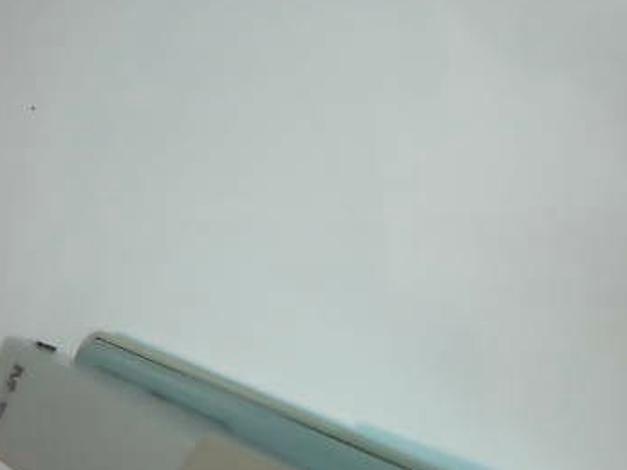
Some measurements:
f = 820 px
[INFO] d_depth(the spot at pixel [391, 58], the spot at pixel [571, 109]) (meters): 0.036
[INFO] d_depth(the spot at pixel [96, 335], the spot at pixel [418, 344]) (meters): 0.060
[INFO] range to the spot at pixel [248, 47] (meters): 0.239
